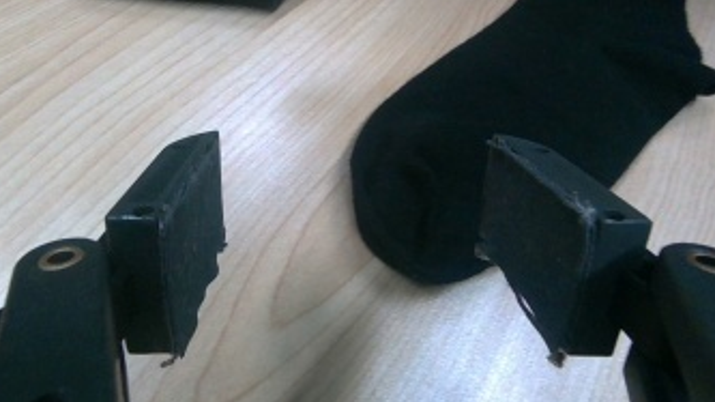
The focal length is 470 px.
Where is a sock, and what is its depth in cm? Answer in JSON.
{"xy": [574, 76], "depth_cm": 19.0}
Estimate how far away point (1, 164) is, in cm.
13.9
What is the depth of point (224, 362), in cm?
11.5
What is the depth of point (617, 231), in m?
0.068
